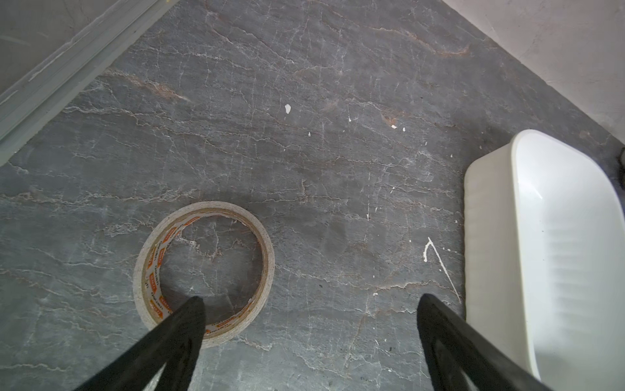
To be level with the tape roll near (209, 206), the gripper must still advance 3.1 inches.
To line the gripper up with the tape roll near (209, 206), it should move 3.0 inches left and 0.2 inches up.
